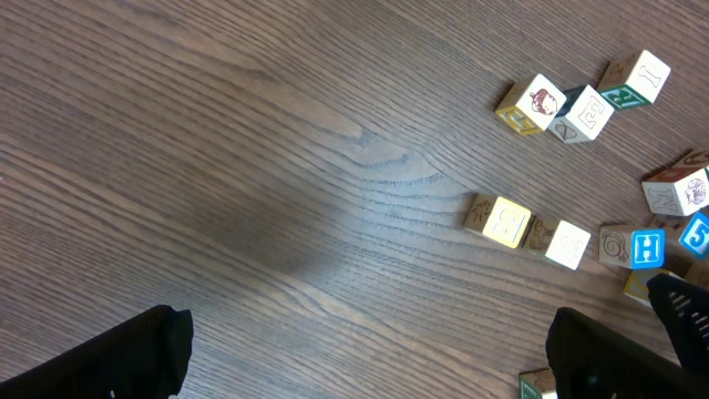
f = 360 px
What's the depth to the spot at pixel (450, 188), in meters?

0.286

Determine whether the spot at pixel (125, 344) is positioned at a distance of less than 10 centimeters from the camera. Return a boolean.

True

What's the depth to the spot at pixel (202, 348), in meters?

0.261

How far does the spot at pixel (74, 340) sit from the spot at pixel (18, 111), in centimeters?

15.7

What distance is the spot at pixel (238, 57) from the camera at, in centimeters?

25.1

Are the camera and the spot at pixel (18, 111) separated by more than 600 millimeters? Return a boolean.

False

